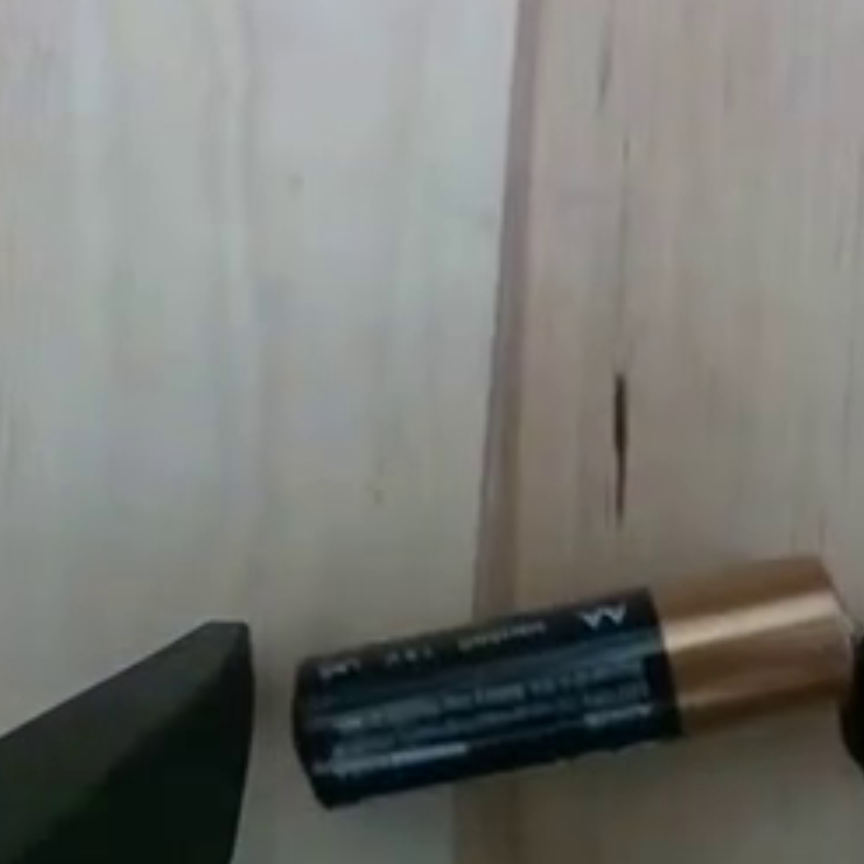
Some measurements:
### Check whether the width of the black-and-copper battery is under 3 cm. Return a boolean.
True

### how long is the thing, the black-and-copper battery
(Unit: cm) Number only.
4.9

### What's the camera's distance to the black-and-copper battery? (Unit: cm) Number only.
9.6

